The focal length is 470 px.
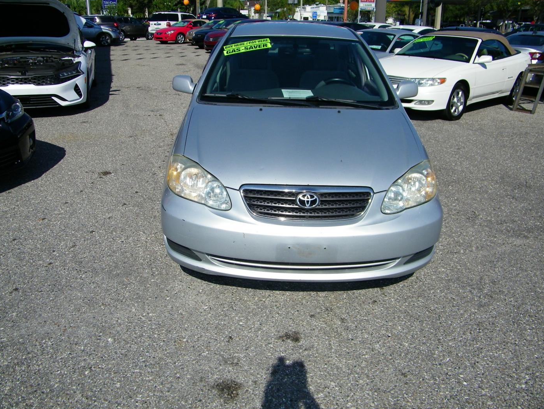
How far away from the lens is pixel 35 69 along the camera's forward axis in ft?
25.0

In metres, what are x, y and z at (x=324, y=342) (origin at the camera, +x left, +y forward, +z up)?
(-0.31, 2.78, -0.82)

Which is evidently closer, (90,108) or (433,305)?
(433,305)

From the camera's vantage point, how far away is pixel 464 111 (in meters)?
9.40

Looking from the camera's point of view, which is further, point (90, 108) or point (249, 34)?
point (90, 108)

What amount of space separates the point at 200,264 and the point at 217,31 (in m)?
18.0

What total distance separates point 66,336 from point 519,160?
19.7ft

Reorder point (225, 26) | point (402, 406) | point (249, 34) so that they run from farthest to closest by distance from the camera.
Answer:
point (225, 26) → point (249, 34) → point (402, 406)

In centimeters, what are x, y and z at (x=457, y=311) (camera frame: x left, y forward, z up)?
(-122, 308, -70)

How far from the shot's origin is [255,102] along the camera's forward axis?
12.2 feet

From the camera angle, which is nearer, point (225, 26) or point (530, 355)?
point (530, 355)

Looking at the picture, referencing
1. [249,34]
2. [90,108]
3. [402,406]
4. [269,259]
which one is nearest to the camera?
[402,406]

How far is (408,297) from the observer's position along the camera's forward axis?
3.23 metres

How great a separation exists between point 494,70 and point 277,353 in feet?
27.9

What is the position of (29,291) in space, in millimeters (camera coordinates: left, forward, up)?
(1655, 3203, -593)

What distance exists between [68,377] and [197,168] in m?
1.37

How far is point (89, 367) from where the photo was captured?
8.33 feet

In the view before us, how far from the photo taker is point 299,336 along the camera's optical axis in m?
2.83

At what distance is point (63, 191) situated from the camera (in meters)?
4.96

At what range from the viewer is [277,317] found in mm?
2990

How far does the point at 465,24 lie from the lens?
177ft

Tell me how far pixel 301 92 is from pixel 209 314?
199 cm

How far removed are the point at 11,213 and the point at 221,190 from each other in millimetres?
2662
